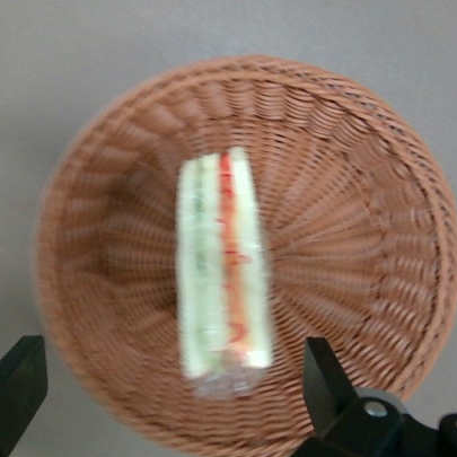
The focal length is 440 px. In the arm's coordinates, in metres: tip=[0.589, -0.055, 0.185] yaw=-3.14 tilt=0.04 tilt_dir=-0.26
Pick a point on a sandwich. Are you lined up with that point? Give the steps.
Sandwich: pixel (226, 265)
Spot straight below the gripper: (196, 266)
Gap right in the image ≈ 0.018 m
Gap up in the image ≈ 0.001 m
Image right, in the arm's axes = (cos(yaw), sin(yaw)) = (cos(-3.14), sin(-3.14)) = (-1.000, -0.002)
Image up, in the arm's axes = (-sin(yaw), cos(yaw)) = (0.002, -1.000)
Move = gap right × image right + gap up × image up = 0.018 × (-1.000, -0.002) + 0.001 × (0.002, -1.000) = (-0.018, -0.001) m
Goal = tip + move = (0.589, -0.055) + (-0.018, -0.001) = (0.571, -0.056) m
Length of the move = √((-0.018)² + (-0.001)²) = 0.018 m
Lined up (within 0.02 m)? 0.018 < 0.02, so yes
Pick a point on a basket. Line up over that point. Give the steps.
Basket: pixel (377, 265)
Spot straight below the gripper: (196, 266)
Gap right in the image ≈ 0.134 m
Gap up in the image ≈ -0.022 m
Image right, in the arm's axes = (cos(yaw), sin(yaw)) = (cos(-3.14), sin(-3.14)) = (-1.000, -0.002)
Image up, in the arm's axes = (-sin(yaw), cos(yaw)) = (0.002, -1.000)
Move = gap right × image right + gap up × image up = 0.134 × (-1.000, -0.002) + (-0.022) × (0.002, -1.000) = (-0.134, 0.022) m
Goal = tip + move = (0.589, -0.055) + (-0.134, 0.022) = (0.455, -0.033) m
Length of the move = √((-0.134)² + 0.022²) = 0.136 m
Lined up before the move (within 0.02 m)? 0.136 ≥ 0.02, so no
